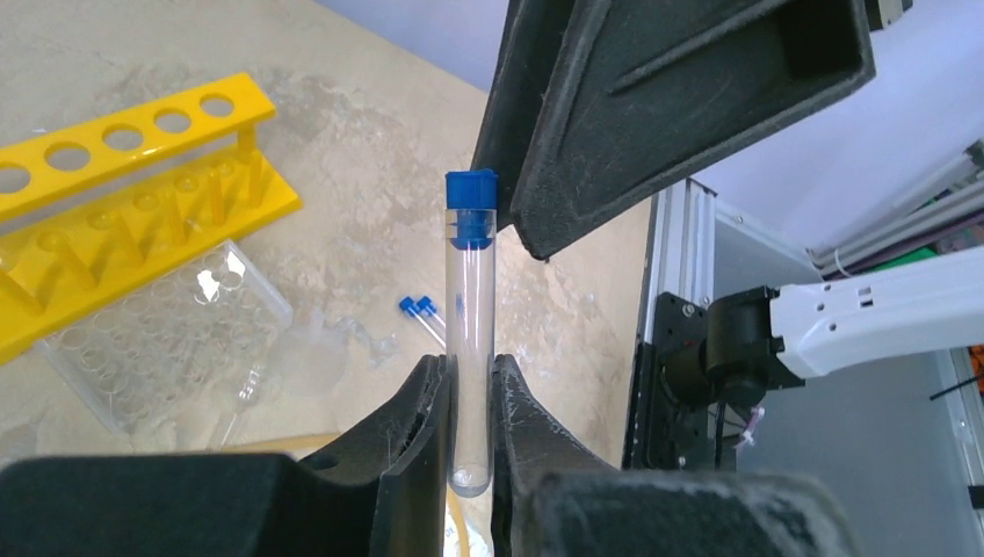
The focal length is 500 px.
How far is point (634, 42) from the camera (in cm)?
10.1
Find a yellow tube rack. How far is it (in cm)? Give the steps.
Location: (80, 258)
Edges: (79, 124), (158, 276)
Apparent size = √((158 − 79)² + (276 − 124)²) = 171 px
Physical size ≈ 11.1 cm
Distance = focal length × physical size / apparent size = 500 × 11.1 / 171 = 32.5 cm
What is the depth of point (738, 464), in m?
0.518
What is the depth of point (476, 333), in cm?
12.5
